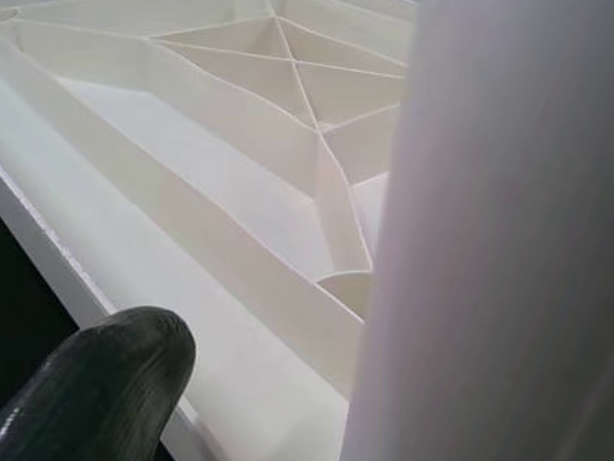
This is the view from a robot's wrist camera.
How do the point at <567, 427> and the point at <108, 200> compare, which is closer to the camera? The point at <567, 427>
If I drew a straight line from the point at <269, 395> to the point at <145, 331>, how long would it be, in m? 0.058m
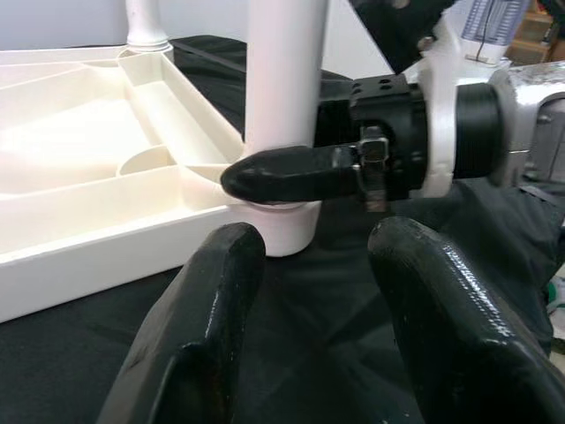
How do the point at <530, 213> and the point at <380, 362> compare, which is closer to the camera? The point at <380, 362>
If I drew a straight line from the point at <109, 71> to the point at <380, 362>, how long would it be, in m? 0.334m
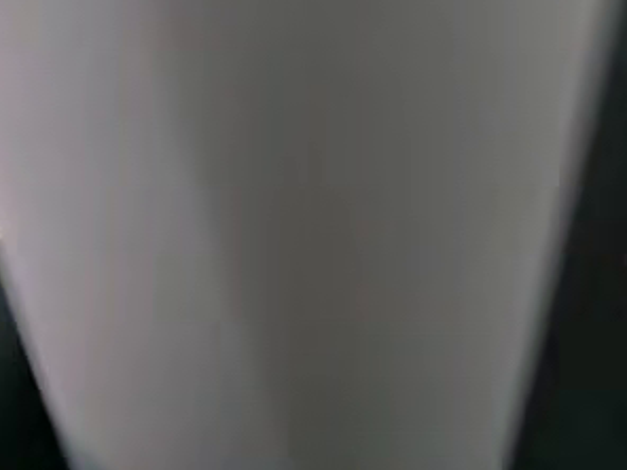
If I drew a straight line from the point at <356, 1> to the point at <215, 195>, how long would it be, in m? 0.015m
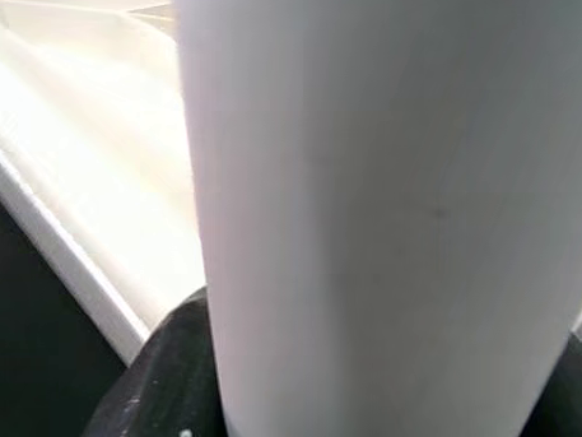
If I drew a straight line from the point at <581, 89> to the point at <552, 128>, how long would it be, in m? 0.004m
